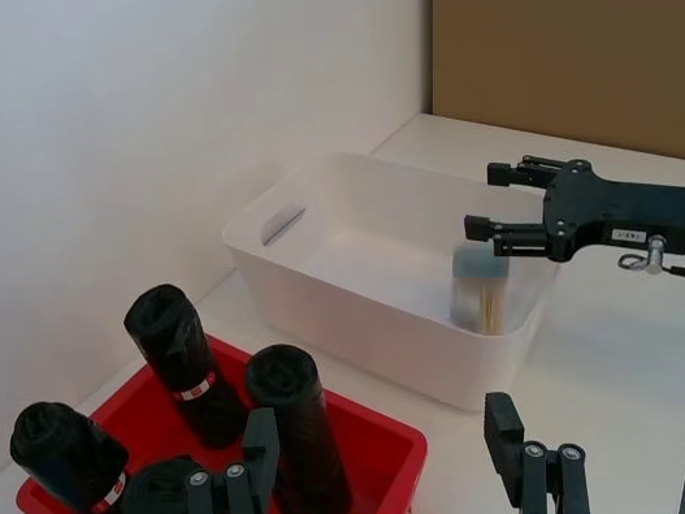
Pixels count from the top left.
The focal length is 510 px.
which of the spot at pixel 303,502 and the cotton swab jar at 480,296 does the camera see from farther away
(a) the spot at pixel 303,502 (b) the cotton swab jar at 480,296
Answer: (b) the cotton swab jar at 480,296
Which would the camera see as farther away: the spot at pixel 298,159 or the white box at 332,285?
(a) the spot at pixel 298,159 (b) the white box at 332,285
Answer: (a) the spot at pixel 298,159
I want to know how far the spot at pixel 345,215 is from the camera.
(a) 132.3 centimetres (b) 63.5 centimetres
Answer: (b) 63.5 centimetres
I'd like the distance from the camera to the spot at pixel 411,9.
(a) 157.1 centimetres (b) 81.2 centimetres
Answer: (b) 81.2 centimetres
